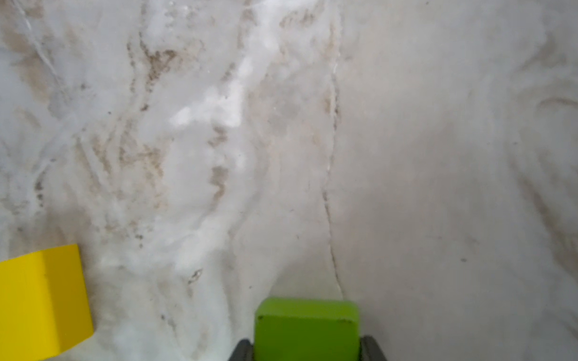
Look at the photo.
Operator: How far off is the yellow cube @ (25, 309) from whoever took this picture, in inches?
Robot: 4.0 in
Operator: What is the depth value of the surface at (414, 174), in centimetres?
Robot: 9.9 cm
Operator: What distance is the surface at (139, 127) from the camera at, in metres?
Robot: 0.116 m
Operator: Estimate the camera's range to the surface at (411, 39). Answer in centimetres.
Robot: 10.1 cm
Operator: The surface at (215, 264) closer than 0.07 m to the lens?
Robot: no
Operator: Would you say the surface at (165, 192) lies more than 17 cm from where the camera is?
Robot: no
